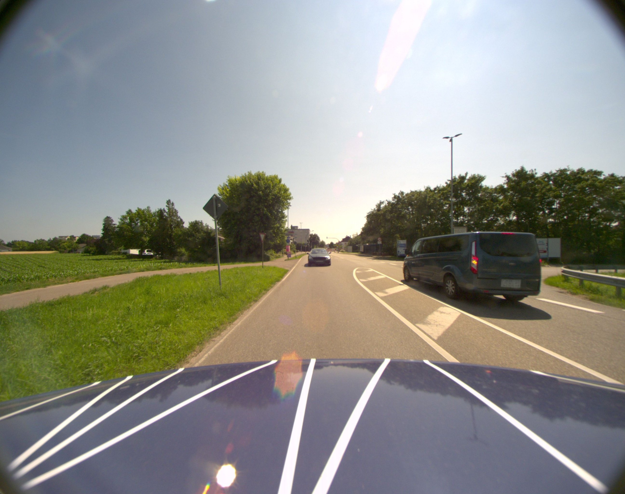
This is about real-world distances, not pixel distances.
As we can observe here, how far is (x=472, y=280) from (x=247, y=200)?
34.1m

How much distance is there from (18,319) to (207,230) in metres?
34.8

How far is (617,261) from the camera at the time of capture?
1090 inches

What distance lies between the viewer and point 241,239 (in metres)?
37.2

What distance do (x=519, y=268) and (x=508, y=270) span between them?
0.64ft

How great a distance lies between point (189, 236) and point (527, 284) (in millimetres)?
44818

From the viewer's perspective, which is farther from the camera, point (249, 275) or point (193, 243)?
point (193, 243)

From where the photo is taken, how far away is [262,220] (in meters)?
35.1

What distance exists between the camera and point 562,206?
28.1 m

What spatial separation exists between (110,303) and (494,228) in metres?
38.3

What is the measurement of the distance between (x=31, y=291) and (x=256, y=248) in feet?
103

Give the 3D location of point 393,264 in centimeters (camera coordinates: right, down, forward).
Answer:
(780, 149, 2142)

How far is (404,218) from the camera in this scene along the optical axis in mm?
33782

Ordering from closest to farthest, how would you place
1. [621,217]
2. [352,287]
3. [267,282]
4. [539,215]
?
1. [352,287]
2. [267,282]
3. [621,217]
4. [539,215]

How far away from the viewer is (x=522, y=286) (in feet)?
14.5

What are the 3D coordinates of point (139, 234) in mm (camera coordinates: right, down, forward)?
(-43802, -3808, 55303)

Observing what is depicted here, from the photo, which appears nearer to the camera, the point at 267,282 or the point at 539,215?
the point at 267,282

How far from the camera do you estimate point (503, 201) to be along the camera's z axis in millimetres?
32635

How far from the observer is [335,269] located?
16.0 metres

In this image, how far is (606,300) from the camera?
23.0 feet

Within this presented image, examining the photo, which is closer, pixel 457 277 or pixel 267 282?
pixel 457 277

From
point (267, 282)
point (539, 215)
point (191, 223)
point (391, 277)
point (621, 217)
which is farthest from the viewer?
point (191, 223)

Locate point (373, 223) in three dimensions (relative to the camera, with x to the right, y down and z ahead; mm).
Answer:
(14191, -6090, 51972)
